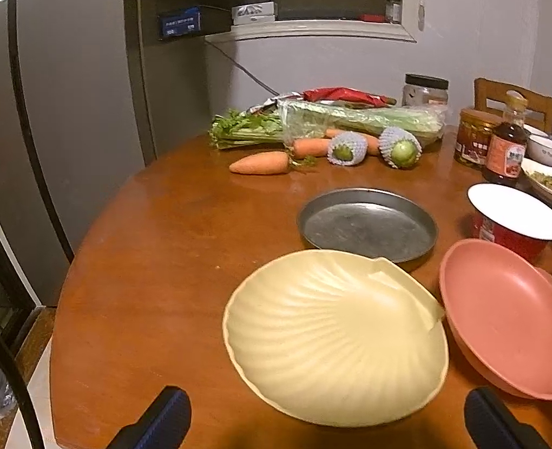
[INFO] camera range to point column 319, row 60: 1.369 metres
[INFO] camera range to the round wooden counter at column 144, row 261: 0.326 metres
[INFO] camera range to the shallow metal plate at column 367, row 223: 0.348 metres
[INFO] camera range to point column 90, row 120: 0.886 metres
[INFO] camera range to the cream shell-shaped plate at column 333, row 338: 0.216 metres
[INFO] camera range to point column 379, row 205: 0.369 metres
